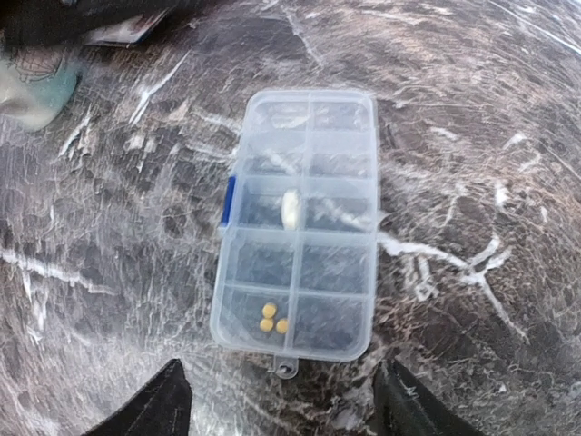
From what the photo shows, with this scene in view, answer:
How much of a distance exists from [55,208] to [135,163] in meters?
0.075

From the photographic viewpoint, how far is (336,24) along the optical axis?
0.196 m

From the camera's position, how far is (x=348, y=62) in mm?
182

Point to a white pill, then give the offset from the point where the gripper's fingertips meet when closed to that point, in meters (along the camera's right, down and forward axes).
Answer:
[290, 209], offset (0.004, -0.057, 0.061)

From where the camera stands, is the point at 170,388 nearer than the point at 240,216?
Yes

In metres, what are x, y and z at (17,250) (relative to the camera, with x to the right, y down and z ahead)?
(-0.203, 0.024, 0.178)

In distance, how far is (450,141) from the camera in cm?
15.3

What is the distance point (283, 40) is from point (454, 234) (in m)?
0.170

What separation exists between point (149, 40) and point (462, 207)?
273mm

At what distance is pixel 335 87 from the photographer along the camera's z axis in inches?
6.94

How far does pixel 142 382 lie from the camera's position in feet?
0.448

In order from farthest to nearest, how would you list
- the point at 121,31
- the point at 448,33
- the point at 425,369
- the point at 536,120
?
the point at 121,31 > the point at 448,33 > the point at 536,120 > the point at 425,369

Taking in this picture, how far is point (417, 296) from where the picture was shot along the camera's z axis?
131 millimetres

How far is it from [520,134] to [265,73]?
0.168 m

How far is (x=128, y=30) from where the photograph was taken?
220 millimetres

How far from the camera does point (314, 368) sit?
0.420ft

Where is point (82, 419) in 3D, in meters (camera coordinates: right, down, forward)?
(-0.119, 0.119, 0.131)

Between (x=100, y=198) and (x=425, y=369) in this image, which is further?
(x=100, y=198)
